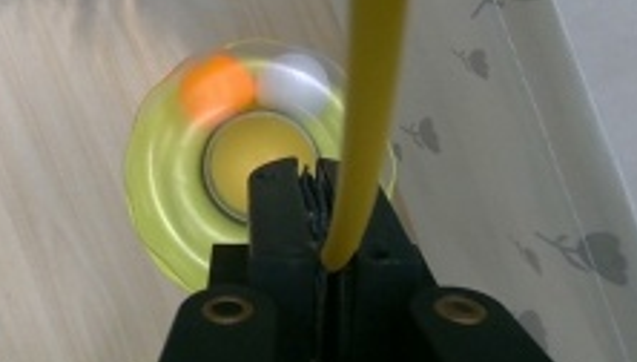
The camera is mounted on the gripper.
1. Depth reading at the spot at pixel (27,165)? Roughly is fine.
roughly 35 cm
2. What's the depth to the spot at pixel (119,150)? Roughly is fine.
roughly 36 cm
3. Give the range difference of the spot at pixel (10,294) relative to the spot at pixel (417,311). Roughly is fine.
roughly 27 cm
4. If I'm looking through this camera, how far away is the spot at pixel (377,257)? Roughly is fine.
roughly 9 cm
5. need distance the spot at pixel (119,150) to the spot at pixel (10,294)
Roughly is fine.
roughly 11 cm
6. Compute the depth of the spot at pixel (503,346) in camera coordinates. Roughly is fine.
roughly 7 cm
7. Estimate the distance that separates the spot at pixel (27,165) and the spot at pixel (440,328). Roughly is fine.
roughly 33 cm
